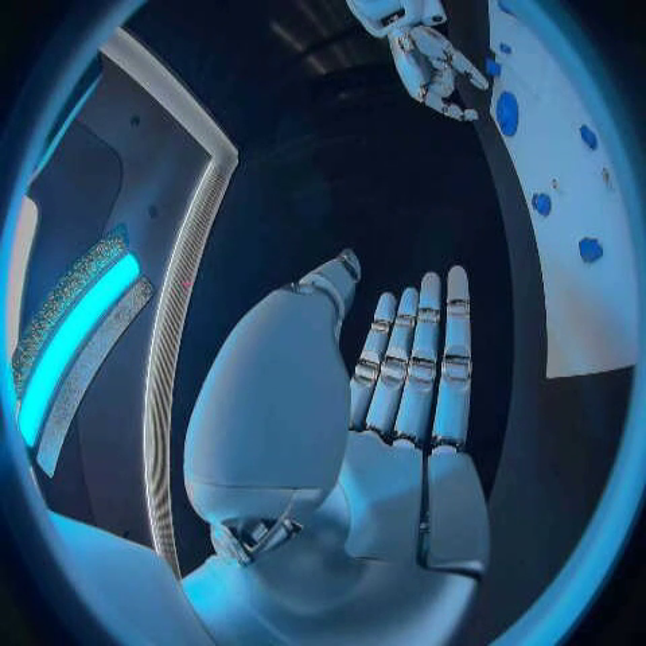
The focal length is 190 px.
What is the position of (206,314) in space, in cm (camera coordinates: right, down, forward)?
(-84.4, -5.0, 113.5)

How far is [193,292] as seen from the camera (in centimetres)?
128.3

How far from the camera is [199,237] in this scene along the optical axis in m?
1.332

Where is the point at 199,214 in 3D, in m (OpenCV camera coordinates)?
(-1.149, -0.793, 1.324)

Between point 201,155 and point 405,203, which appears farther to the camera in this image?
point 201,155

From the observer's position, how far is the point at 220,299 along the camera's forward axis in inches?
43.09

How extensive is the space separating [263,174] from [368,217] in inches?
38.12

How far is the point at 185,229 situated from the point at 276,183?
0.920 meters

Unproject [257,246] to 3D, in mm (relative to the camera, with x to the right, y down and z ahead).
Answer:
(-413, -370, 1031)

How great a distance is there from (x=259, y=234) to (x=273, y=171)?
460 mm

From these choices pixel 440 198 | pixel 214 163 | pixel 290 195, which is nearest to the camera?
pixel 440 198

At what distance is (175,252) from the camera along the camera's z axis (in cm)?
120.0

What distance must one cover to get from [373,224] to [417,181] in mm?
289

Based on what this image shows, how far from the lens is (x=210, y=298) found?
1.149m

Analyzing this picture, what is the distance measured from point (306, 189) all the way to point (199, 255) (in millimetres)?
1070

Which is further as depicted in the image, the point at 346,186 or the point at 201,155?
the point at 201,155

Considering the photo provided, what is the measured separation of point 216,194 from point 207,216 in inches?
8.18

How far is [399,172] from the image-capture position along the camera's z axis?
73.5cm

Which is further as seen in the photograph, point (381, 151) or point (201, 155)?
point (201, 155)

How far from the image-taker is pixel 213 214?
55.21 inches

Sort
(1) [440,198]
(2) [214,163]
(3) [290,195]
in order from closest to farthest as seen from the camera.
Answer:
(1) [440,198]
(3) [290,195]
(2) [214,163]

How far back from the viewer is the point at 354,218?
31.22 inches

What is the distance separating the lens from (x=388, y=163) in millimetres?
768
